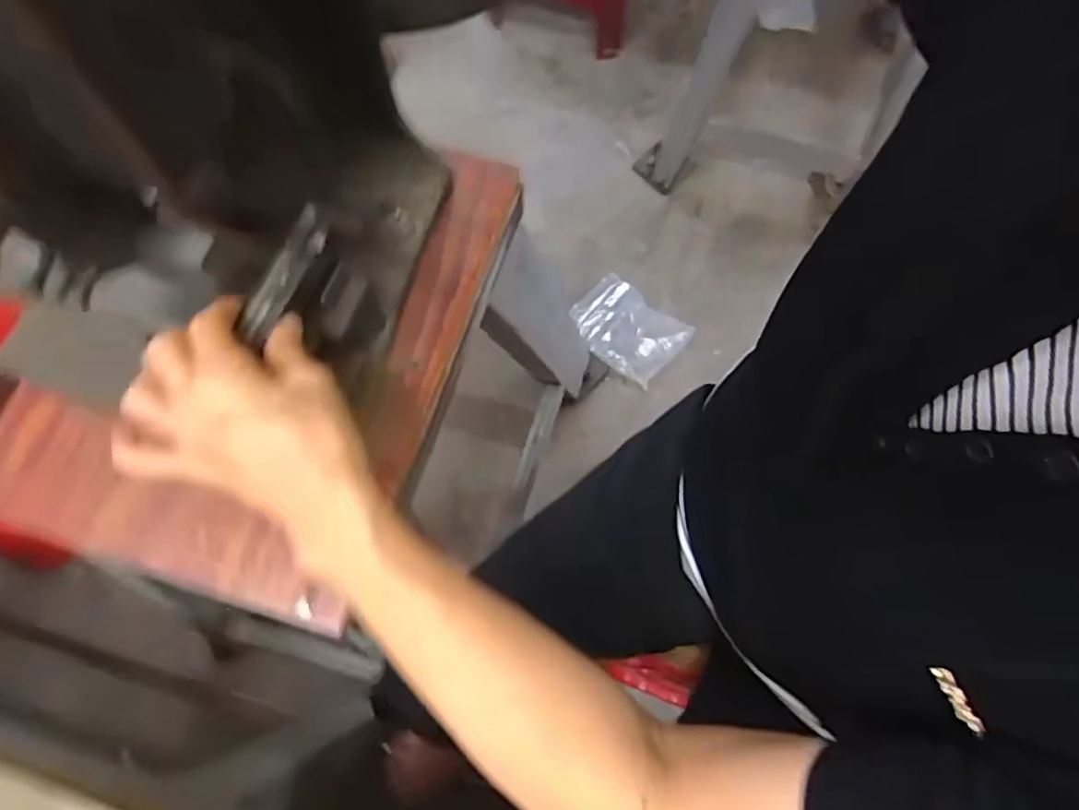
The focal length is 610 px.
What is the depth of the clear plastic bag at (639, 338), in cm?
120.6
